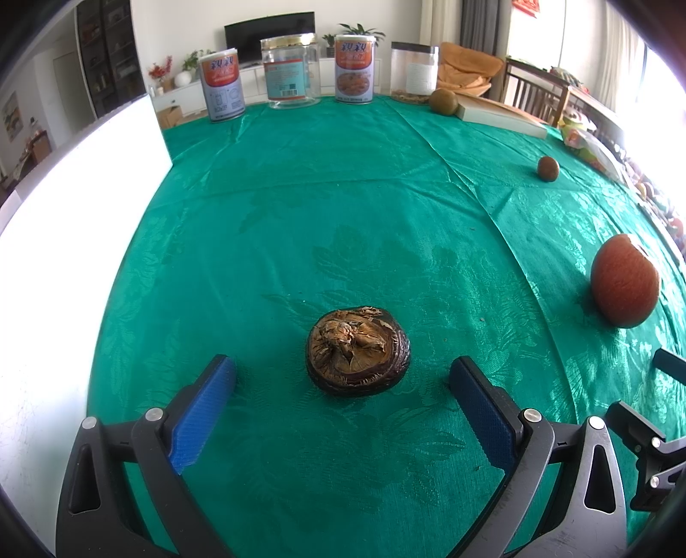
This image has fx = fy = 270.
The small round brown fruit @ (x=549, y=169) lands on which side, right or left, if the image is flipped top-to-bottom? Right
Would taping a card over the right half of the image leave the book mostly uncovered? No
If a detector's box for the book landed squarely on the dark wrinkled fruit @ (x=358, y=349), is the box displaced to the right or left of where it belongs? Left
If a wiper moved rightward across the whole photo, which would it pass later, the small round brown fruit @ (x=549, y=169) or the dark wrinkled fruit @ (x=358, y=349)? The small round brown fruit
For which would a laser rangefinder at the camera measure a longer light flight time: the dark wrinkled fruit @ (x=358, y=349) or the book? The book
